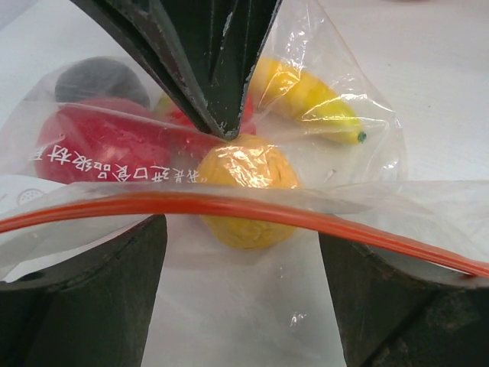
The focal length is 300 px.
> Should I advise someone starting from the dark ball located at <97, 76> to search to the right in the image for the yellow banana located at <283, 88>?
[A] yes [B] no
A
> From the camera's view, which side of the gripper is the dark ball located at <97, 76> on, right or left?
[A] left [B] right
A
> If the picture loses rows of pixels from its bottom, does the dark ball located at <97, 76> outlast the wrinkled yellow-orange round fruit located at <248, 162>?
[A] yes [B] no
A
